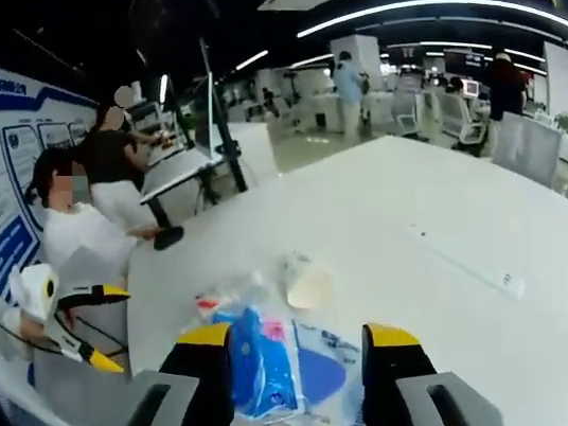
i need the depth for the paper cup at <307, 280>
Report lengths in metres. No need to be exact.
0.30m.

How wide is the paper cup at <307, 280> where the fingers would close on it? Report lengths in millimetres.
67mm.

